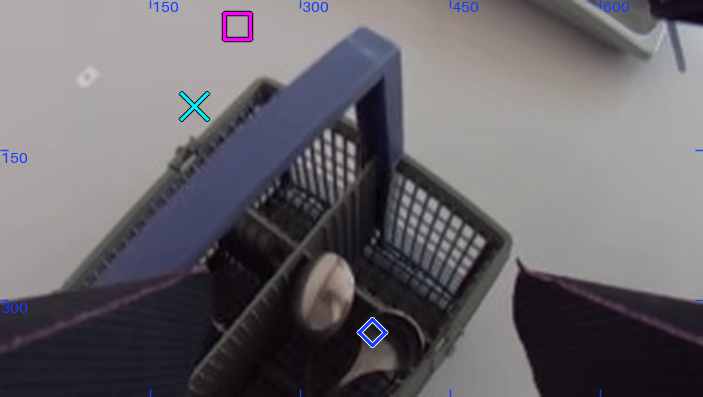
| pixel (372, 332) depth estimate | 0.24 metres |
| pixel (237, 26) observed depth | 0.45 metres |
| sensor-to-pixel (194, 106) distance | 0.42 metres |
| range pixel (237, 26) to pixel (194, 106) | 0.08 metres |
